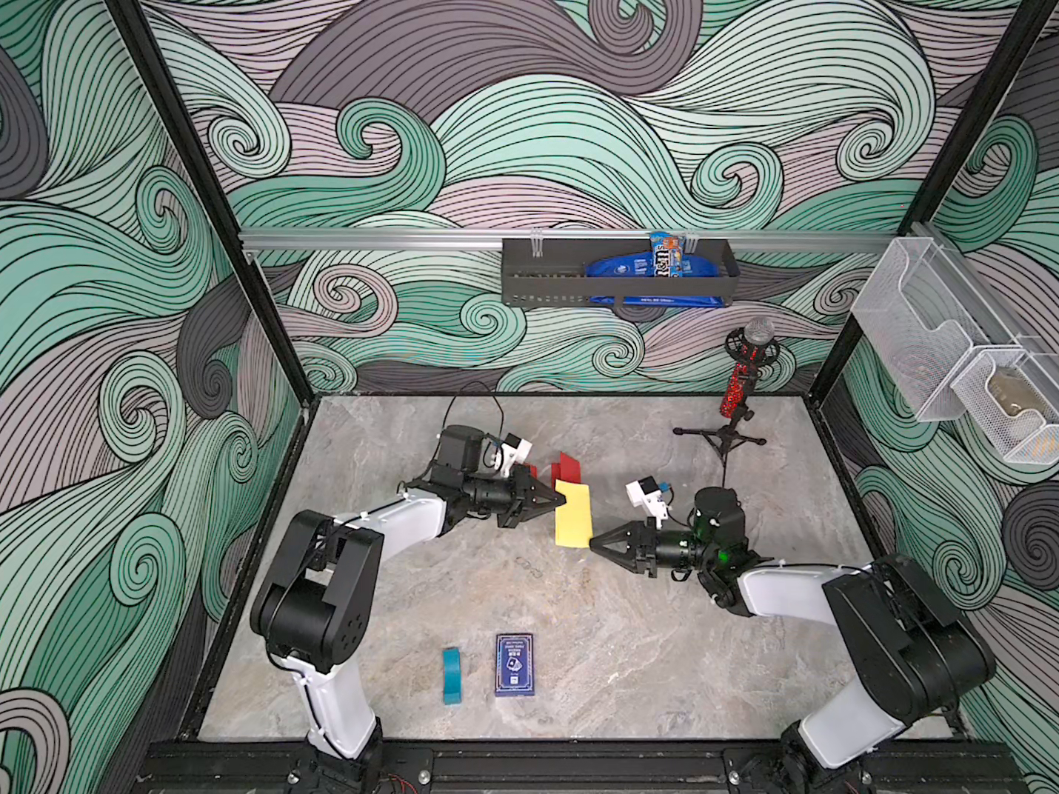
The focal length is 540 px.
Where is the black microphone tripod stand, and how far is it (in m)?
(724, 439), 1.077 m
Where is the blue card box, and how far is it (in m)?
(514, 654), 0.846 m
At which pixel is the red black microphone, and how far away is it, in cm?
(754, 345), 96.9 cm
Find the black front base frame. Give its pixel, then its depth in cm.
(234, 770), 76.7 cm
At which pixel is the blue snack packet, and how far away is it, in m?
(666, 256), 0.917 m
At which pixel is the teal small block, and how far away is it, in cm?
(451, 658), 84.0 cm
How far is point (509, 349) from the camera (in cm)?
119.1
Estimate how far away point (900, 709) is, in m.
0.465
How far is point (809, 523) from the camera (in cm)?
102.3
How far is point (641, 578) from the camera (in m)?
0.950
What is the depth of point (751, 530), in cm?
100.8
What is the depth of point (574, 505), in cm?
88.5
